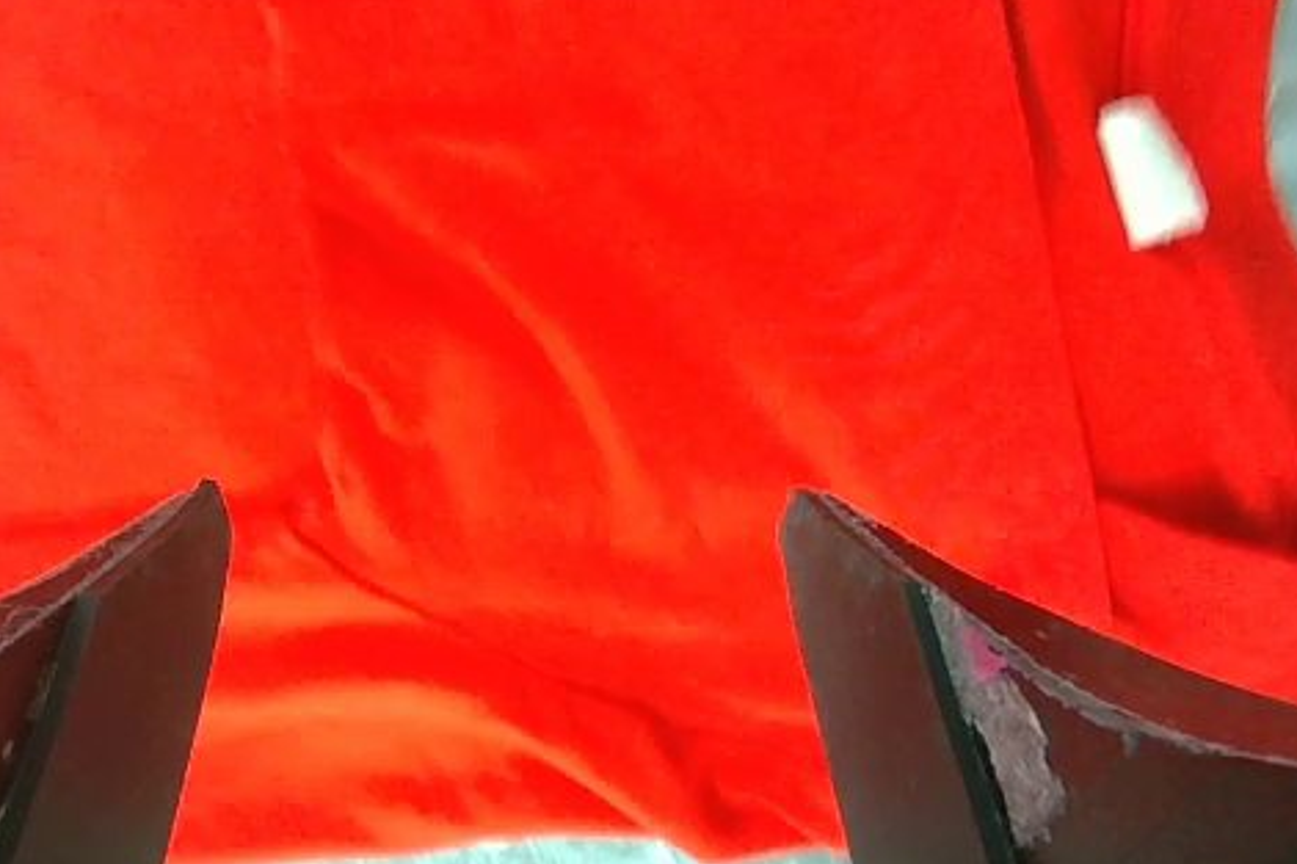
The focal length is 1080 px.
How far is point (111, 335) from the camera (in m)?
0.275
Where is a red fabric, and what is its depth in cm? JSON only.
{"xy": [500, 133], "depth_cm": 24.1}
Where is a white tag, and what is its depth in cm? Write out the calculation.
Position in the image: (1157, 183)
Opposite edges: (1130, 97), (1173, 239)
Span in the image = sqrt((1173 - 1130)**2 + (239 - 97)**2) = 148 px
Real span ~ 3.1 cm
Distance = focal length * real span / span in the image = 1080 * 3.1 / 148 = 22.6 cm
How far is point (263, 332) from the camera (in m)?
0.265
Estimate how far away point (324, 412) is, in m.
0.267
